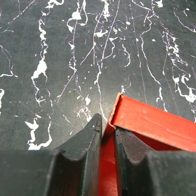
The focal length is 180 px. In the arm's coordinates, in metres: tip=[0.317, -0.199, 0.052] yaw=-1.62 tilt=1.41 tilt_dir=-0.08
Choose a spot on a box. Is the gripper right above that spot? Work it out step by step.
Box: at (185, 130)
Going straight down, the gripper lands at: (107, 120)
Gap right in the picture ≈ 0.042 m
Gap up in the picture ≈ -0.022 m
Picture right, in the arm's axes = (cos(yaw), sin(yaw)) = (cos(-1.62), sin(-1.62)) = (-0.049, -0.999)
Picture up, in the arm's axes = (-sin(yaw), cos(yaw)) = (0.999, -0.049)
Move = gap right * picture right + gap up * picture up = 0.042 * (-0.049, -0.999) + (-0.022) * (0.999, -0.049) = (-0.024, -0.041) m
Target = tip + move = (0.317, -0.199) + (-0.024, -0.041) = (0.293, -0.240) m
Distance to move = sqrt((-0.024)^2 + (-0.041)^2) = 0.048 m
Lined up (within 0.02 m)? 0.048 >= 0.02, so no
